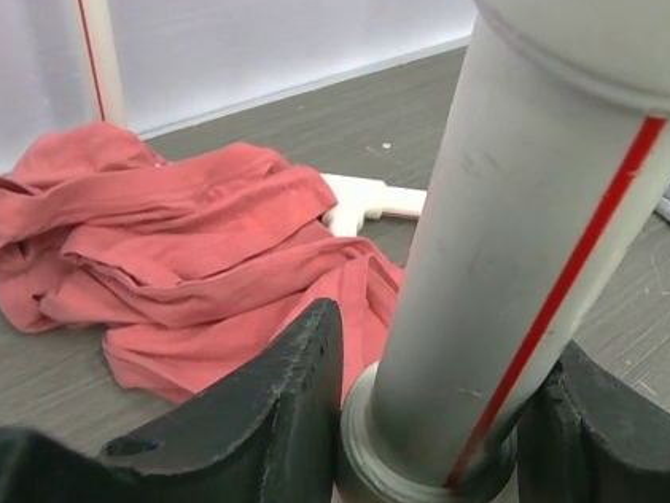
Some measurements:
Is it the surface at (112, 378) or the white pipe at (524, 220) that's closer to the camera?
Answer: The white pipe at (524, 220)
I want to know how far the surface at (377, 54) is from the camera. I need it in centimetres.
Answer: About 76.6cm
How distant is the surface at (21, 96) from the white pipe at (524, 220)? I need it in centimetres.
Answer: About 58.5cm
